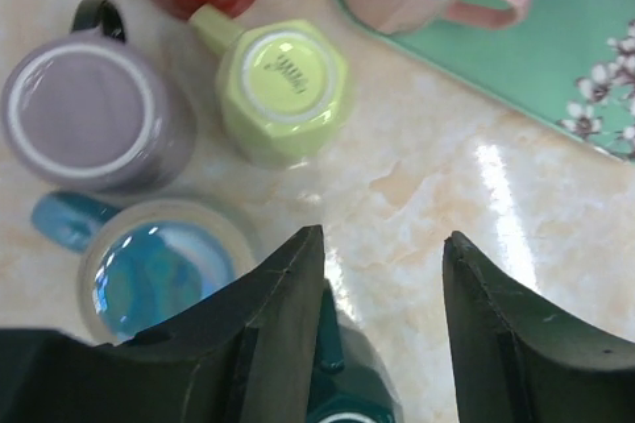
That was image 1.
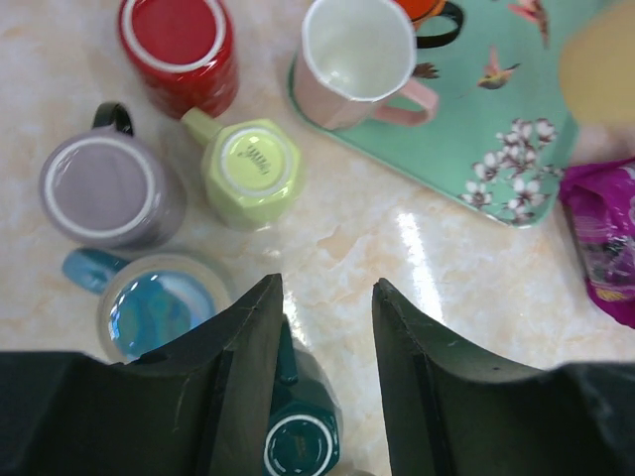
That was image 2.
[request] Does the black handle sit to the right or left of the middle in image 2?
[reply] left
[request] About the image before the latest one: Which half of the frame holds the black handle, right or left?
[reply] left
